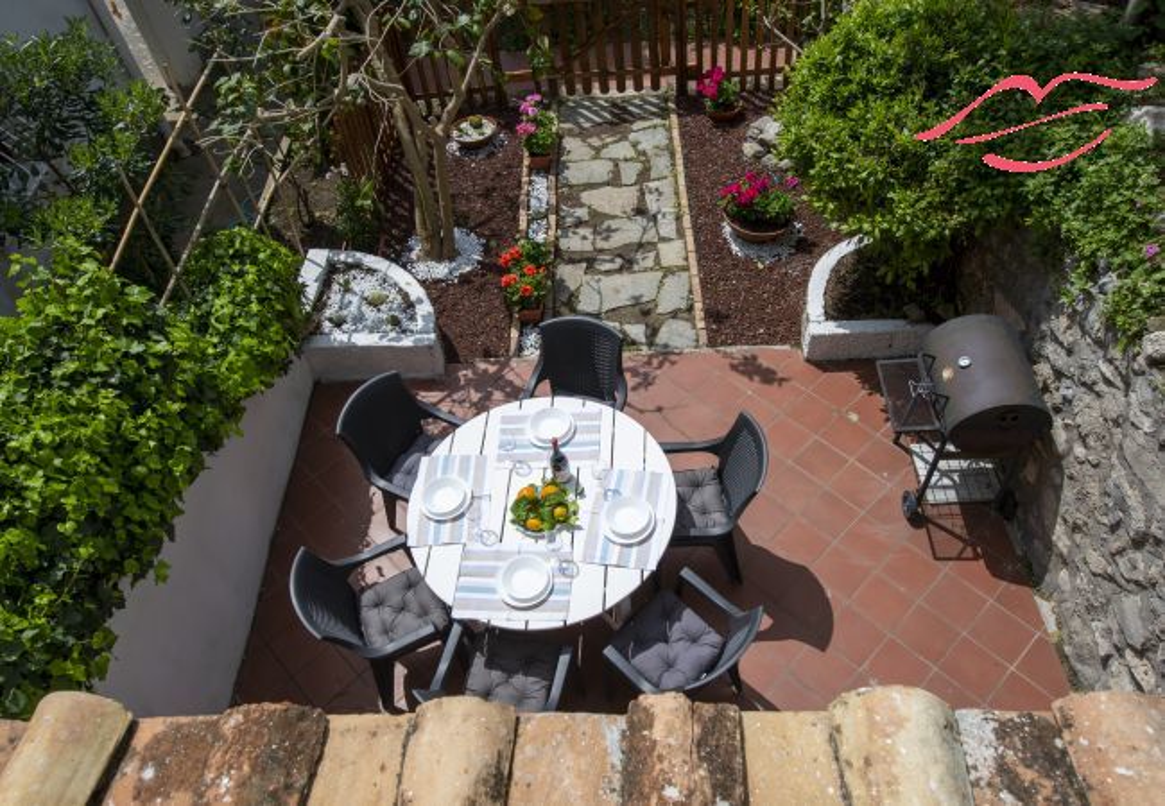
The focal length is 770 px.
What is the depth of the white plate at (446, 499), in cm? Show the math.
Opposite edges: (421, 499), (471, 499)
Physical span ≈ 30.5 cm
Apparent span = 471 - 421 = 50 px
Depth = focal length · physical span / apparent span = 770 · 30.5 / 50 = 469.7 cm
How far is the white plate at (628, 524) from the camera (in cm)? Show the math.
Opposite edges: (601, 521), (655, 521)
Physical span ≈ 31.3 cm
Apparent span = 655 - 601 = 54 px
Depth = focal length · physical span / apparent span = 770 · 31.3 / 54 = 446.3 cm
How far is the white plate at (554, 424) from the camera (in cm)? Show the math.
Opposite edges: (527, 429), (574, 429)
Physical span ≈ 30.4 cm
Apparent span = 574 - 527 = 47 px
Depth = focal length · physical span / apparent span = 770 · 30.4 / 47 = 498.0 cm
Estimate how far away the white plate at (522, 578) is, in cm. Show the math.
Opposite edges: (498, 581), (553, 581)
Physical span ≈ 30.6 cm
Apparent span = 553 - 498 = 55 px
Depth = focal length · physical span / apparent span = 770 · 30.6 / 55 = 428.4 cm
